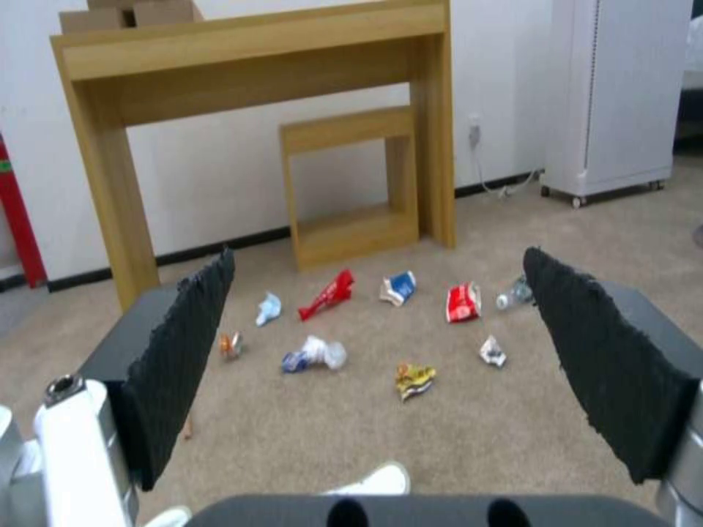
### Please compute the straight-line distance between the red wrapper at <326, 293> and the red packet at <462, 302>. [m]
about 0.455 m

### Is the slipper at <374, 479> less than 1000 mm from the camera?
yes

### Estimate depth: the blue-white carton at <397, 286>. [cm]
about 122.9 cm

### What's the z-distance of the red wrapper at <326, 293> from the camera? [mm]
about 1233 mm

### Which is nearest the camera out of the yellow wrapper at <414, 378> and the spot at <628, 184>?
the yellow wrapper at <414, 378>

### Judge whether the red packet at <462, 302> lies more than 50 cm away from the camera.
yes

